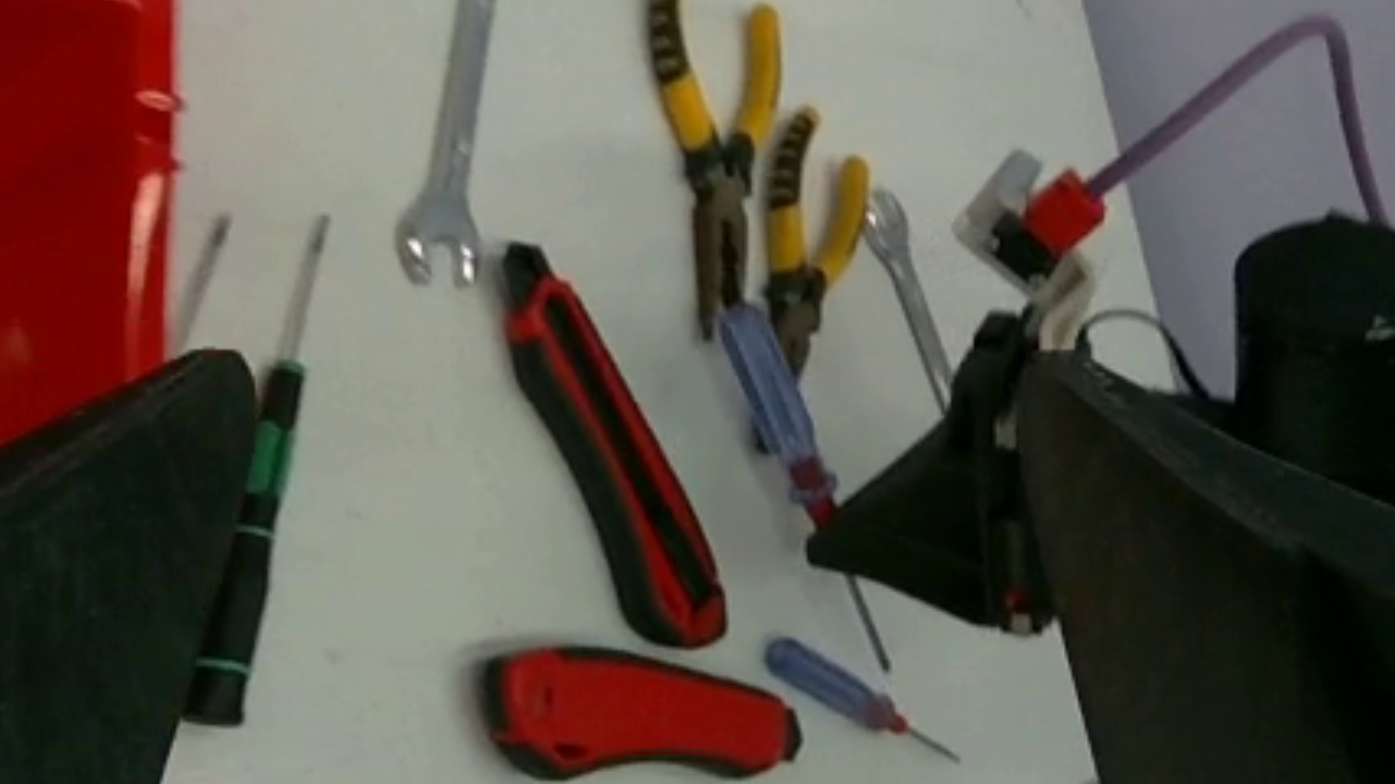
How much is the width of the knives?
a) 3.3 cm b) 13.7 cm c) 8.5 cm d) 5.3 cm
a
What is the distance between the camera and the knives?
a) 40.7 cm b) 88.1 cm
a
